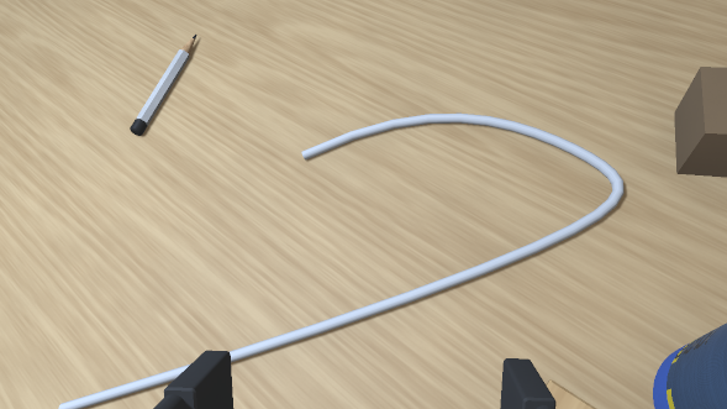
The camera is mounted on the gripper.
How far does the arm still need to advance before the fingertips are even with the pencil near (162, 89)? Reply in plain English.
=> 20.0 cm ahead.
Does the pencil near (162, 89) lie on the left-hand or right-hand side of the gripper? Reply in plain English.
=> Should be left.
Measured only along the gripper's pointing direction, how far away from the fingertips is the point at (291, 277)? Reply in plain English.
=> That'd be 11.0 cm.
